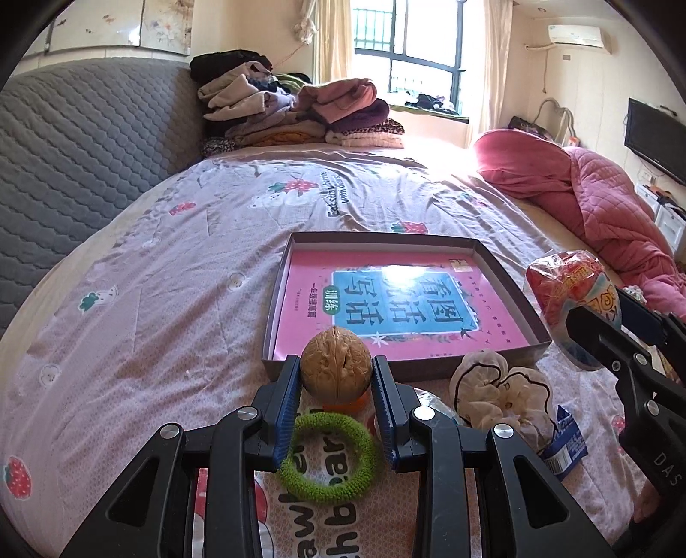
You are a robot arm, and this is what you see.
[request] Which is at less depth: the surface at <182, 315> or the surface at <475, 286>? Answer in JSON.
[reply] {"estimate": "surface at <182, 315>"}
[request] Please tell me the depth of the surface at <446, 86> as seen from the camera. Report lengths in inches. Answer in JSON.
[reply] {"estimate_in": 97.8}
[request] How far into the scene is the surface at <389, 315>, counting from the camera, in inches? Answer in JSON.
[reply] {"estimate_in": 11.6}
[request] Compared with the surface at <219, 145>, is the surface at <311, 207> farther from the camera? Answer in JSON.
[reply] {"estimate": false}
